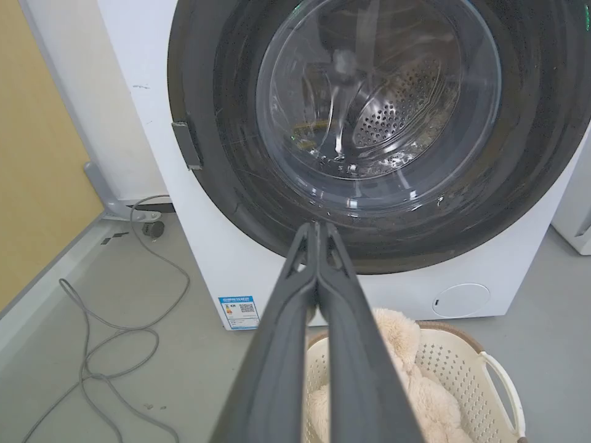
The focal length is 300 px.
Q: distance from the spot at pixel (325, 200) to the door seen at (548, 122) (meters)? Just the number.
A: 0.306
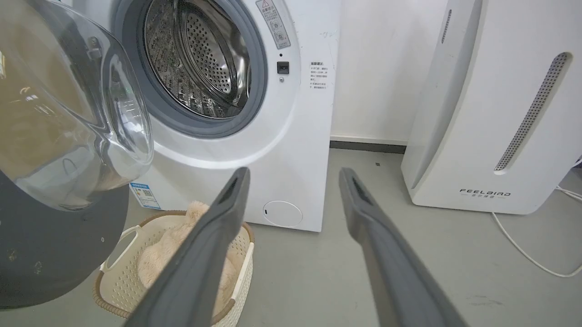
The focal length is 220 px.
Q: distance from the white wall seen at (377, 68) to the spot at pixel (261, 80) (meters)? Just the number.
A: 0.564
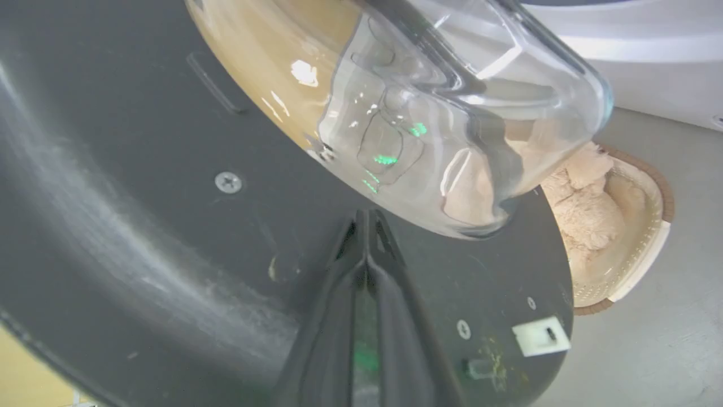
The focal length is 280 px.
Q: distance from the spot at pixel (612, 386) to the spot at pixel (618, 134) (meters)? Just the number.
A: 0.411
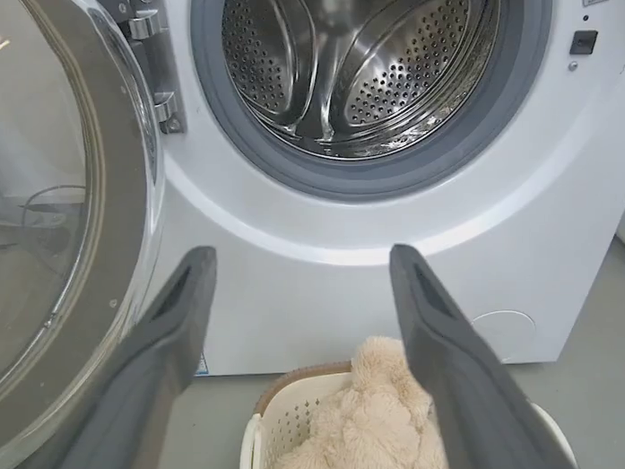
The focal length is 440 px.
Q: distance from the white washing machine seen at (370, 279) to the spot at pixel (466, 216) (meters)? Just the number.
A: 0.139
